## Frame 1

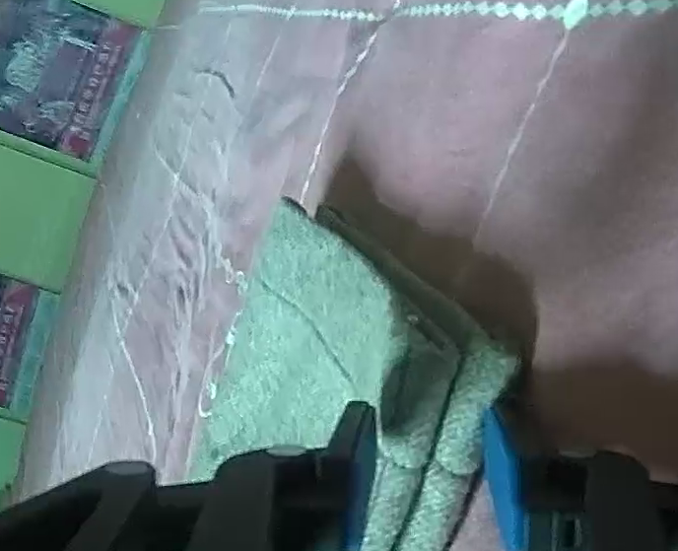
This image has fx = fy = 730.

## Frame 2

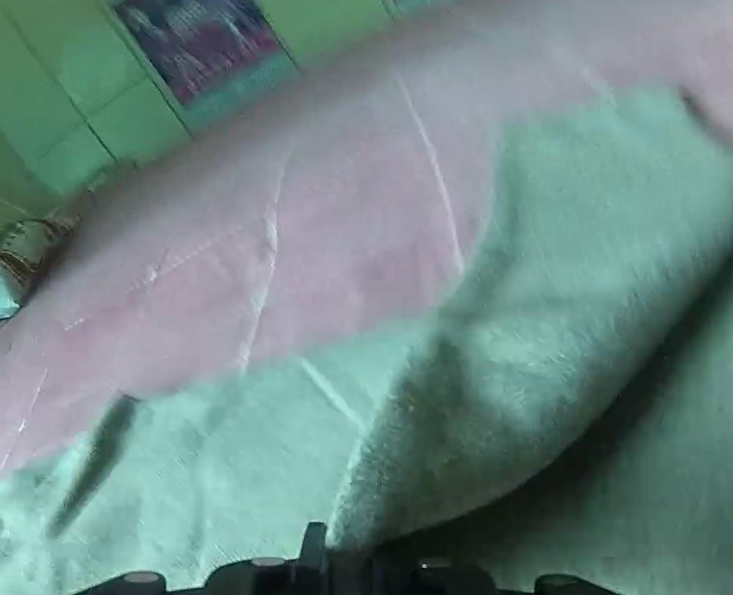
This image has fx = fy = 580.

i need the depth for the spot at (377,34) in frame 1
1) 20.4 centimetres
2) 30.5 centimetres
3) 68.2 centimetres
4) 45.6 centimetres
2
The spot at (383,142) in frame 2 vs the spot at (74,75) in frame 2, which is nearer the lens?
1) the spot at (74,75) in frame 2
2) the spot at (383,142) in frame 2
2
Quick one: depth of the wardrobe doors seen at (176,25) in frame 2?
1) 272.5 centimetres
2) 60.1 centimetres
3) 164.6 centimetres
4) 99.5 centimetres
3
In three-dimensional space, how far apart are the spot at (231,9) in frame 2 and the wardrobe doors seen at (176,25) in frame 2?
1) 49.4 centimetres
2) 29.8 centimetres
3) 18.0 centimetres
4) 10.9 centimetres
3
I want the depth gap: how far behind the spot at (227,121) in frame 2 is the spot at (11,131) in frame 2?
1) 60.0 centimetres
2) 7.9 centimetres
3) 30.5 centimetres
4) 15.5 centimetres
1
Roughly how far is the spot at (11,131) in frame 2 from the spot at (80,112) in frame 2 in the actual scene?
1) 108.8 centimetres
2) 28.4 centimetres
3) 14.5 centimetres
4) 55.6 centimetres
2
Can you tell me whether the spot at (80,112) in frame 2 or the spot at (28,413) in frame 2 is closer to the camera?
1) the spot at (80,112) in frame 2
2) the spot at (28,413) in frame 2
2
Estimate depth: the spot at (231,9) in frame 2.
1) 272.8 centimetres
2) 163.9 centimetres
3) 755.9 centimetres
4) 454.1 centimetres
2
